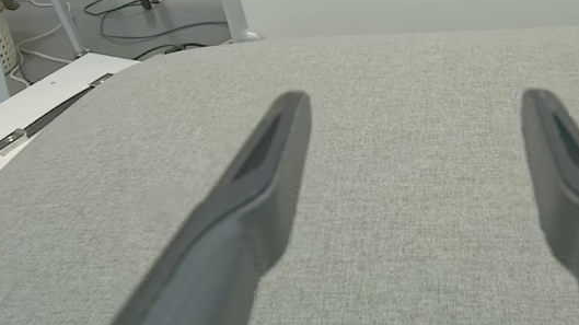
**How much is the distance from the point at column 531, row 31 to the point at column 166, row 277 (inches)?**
16.3

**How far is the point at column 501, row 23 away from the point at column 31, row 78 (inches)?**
45.9

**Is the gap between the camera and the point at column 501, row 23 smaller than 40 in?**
Yes

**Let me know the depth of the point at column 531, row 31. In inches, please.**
16.0

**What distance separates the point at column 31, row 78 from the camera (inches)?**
55.0

